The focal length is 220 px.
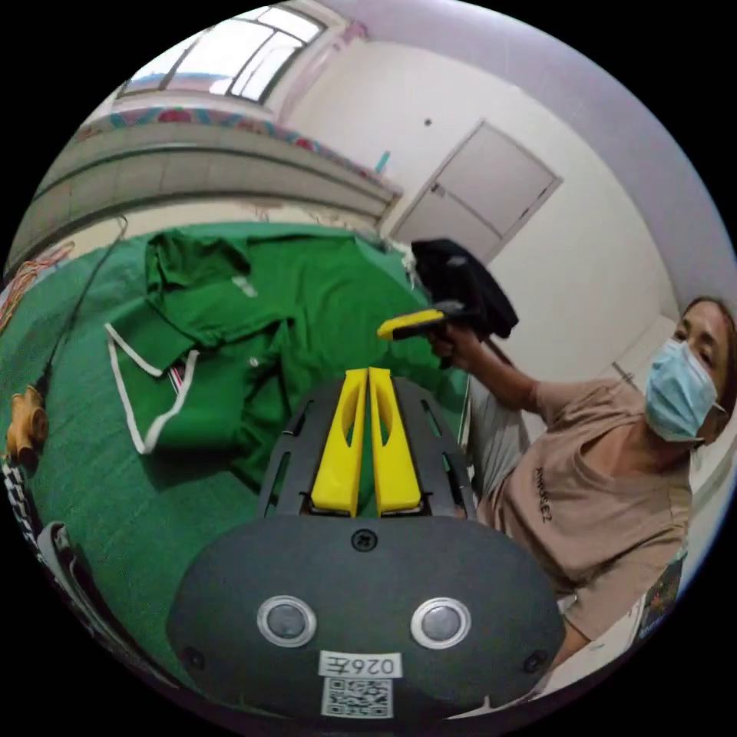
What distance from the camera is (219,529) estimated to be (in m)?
0.178

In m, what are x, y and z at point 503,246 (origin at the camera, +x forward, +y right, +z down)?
(2.227, 1.716, -1.696)

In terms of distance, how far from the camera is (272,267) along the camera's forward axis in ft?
1.579

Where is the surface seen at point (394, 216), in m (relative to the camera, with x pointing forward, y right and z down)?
(2.588, 0.306, -2.272)

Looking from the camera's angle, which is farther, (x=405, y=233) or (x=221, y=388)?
(x=405, y=233)

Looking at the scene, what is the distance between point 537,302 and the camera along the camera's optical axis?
2.127m

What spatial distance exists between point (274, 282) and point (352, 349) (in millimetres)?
253

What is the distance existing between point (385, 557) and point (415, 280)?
1.161m

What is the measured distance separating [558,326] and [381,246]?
7.932 ft

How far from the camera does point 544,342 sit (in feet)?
7.127

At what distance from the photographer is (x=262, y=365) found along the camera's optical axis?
1.048 ft

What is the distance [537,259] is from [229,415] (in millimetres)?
3199

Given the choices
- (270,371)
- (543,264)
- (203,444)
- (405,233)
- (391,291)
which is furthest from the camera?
(405,233)

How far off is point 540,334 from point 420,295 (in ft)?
7.371

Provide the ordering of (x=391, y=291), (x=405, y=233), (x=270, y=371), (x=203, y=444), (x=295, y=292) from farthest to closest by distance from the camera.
(x=405, y=233), (x=391, y=291), (x=295, y=292), (x=270, y=371), (x=203, y=444)

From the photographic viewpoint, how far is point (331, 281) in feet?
1.927

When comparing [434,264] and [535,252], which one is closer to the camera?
[434,264]

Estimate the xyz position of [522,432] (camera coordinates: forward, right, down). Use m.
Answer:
(0.613, 0.508, 0.192)

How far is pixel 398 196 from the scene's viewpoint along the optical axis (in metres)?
2.394

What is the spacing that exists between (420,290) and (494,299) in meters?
0.370

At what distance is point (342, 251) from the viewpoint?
75.1 centimetres

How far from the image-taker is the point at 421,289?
103.0 cm

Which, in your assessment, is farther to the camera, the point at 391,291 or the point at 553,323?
the point at 553,323
